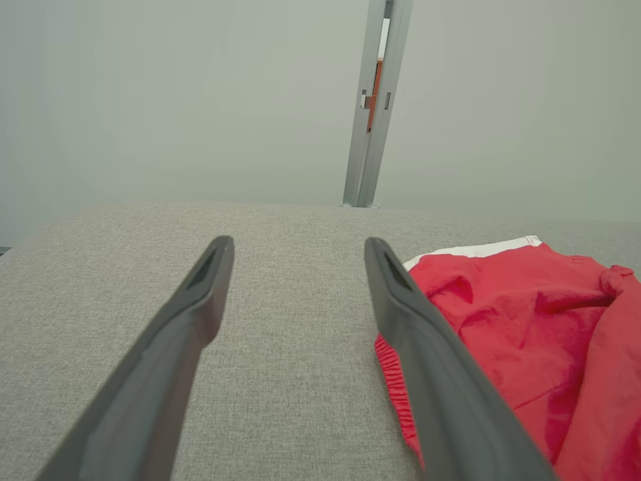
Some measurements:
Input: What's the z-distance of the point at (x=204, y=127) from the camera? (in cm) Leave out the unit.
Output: 68
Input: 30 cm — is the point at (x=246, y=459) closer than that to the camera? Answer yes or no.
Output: Yes
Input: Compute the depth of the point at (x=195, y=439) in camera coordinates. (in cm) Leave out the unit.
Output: 19
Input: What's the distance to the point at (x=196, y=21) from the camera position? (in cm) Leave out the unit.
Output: 58
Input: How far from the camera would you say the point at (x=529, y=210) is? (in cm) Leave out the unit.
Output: 86
